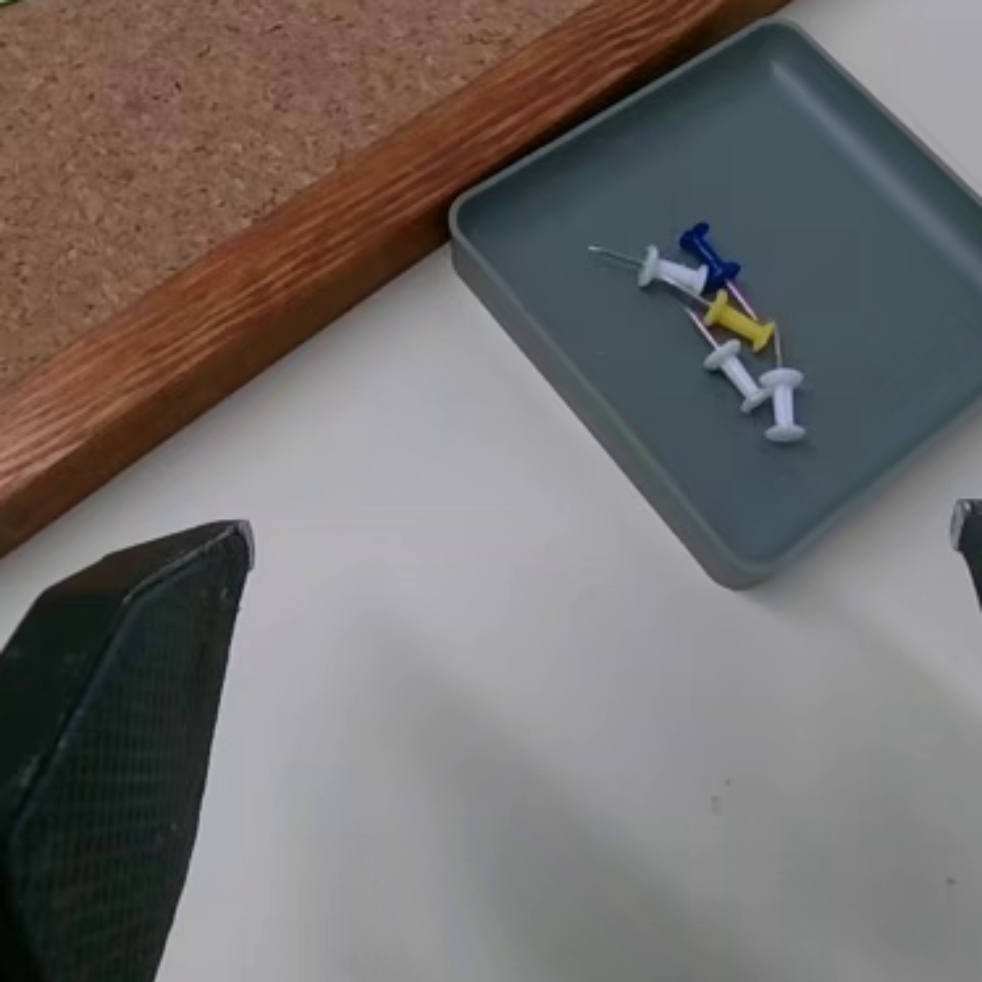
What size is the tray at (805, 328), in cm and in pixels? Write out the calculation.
Actual span ≈ 9.0 cm
Endpoints: (617, 103), (910, 453)
Span in pixels = √((910 - 617)² + (453 - 103)²) = 456 px
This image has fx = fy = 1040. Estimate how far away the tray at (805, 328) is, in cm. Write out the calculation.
Distance from the camera = focal length × actual span / span in pixels = 1040 × 9.0 / 456 = 20.5 cm
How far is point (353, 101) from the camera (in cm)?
20.6
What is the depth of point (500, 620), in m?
0.180
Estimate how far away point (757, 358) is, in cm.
20.0
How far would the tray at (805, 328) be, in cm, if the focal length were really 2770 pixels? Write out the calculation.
Distance from the camera = focal length × actual span / span in pixels = 2770 × 9.0 / 456 = 54.7 cm
